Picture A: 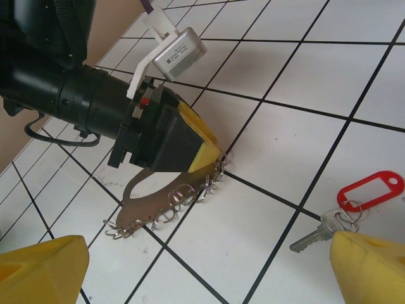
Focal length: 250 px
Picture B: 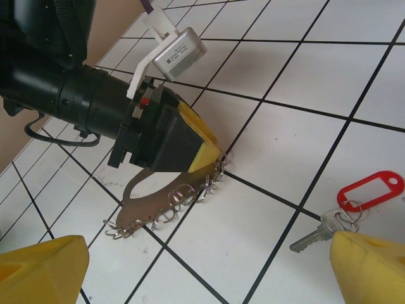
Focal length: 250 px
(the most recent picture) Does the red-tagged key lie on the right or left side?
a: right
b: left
a
